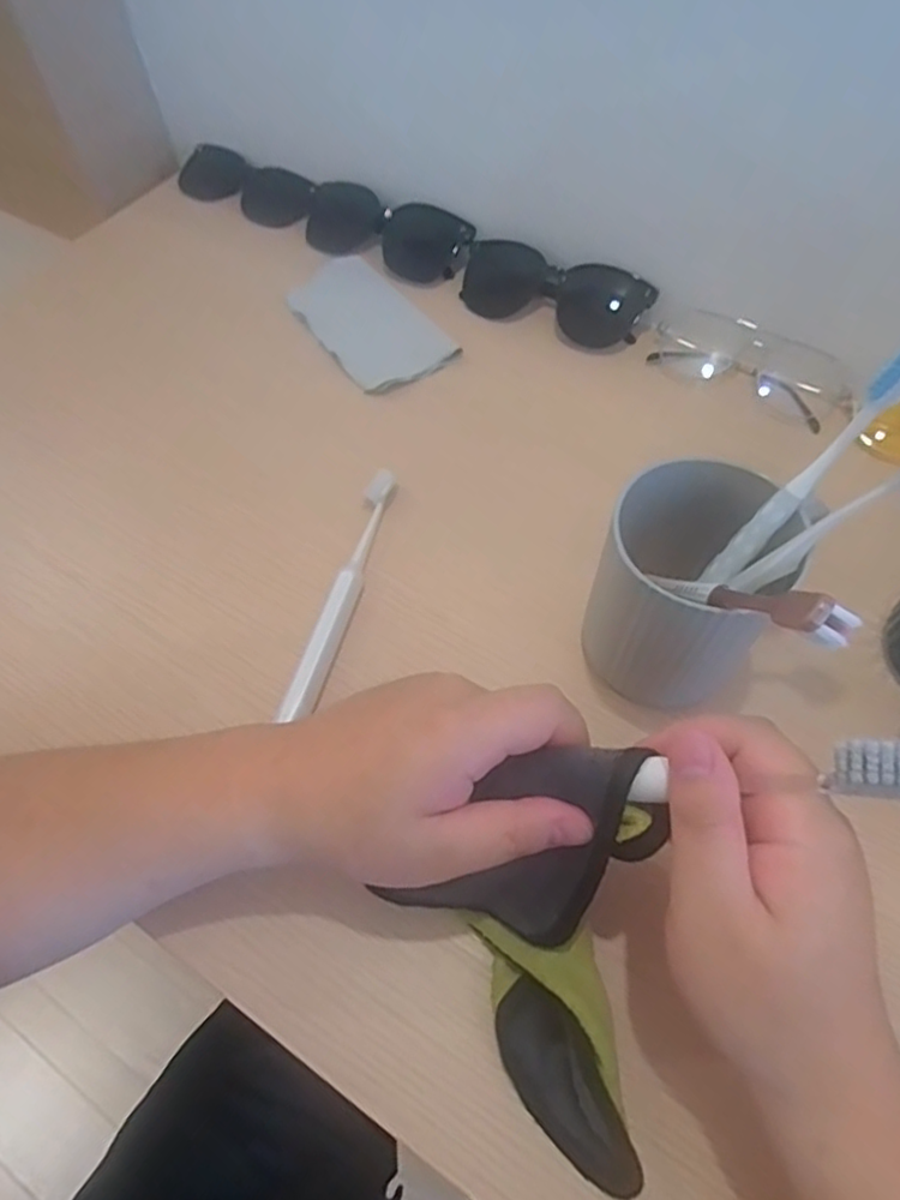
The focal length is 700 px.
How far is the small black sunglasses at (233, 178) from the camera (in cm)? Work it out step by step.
Opposite edges: (183, 165), (309, 212)
True span ≈ 11.3 cm
Apparent span = sqrt((309 - 183)^2 + (212 - 165)^2) = 134 px
Depth = focal length * true span / apparent span = 700 * 11.3 / 134 = 59.0 cm
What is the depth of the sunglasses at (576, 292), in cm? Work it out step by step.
Opposite edges: (469, 252), (651, 309)
True span ≈ 13.8 cm
Apparent span = sqrt((651 - 469)^2 + (309 - 252)^2) = 191 px
Depth = focal length * true span / apparent span = 700 * 13.8 / 191 = 50.6 cm
